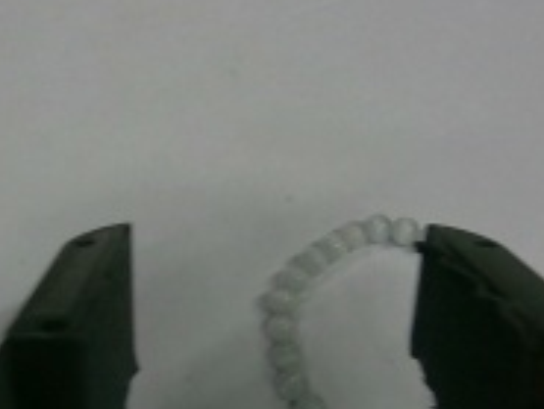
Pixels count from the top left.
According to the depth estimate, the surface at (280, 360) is 0.12 m from the camera.
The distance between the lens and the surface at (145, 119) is 0.15 m.
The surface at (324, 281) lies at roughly 0.14 m from the camera.
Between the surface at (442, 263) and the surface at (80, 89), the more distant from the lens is the surface at (80, 89).
